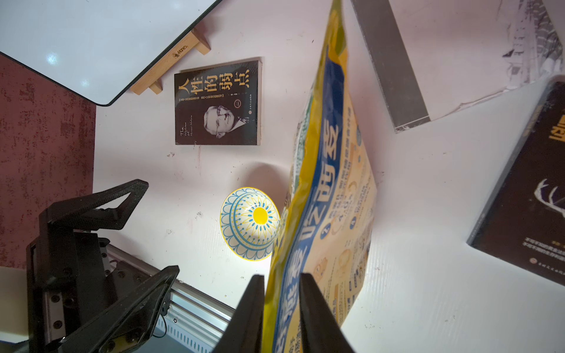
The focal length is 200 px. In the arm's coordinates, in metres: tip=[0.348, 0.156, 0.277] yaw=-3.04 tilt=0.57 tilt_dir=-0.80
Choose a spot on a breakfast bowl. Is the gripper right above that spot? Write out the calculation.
Breakfast bowl: at (249, 223)
Spot straight below the gripper: (280, 285)
Error right in the image ≈ -0.167 m
Error up in the image ≈ -0.050 m (measured in the arm's xy plane; from this camera angle, the point appears above the landing spot)
Image right, in the arm's axes = (cos(yaw), sin(yaw)) = (cos(-3.04), sin(-3.04)) = (-0.995, -0.101)
Image up, in the arm's axes = (-sin(yaw), cos(yaw)) = (0.101, -0.995)
Move = error right × image right + error up × image up = -0.167 × (-0.995, -0.101) + (-0.050) × (0.101, -0.995) = (0.161, 0.067) m
Goal = tip + move = (0.348, 0.156) + (0.161, 0.067) = (0.509, 0.223) m
Length of the move = √(0.161² + 0.067²) = 0.174 m
Lined up (within 0.02 m)? 0.174 ≥ 0.02, so no
